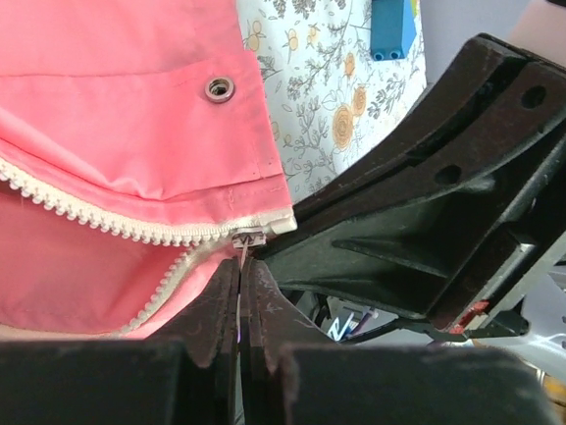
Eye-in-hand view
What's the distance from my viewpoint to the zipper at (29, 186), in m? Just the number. 0.124
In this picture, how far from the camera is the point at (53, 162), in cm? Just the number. 13.4
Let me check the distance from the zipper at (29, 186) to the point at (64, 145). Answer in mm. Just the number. 24
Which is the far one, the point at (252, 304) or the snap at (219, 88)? snap at (219, 88)
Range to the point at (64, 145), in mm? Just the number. 142
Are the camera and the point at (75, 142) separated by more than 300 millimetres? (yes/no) No
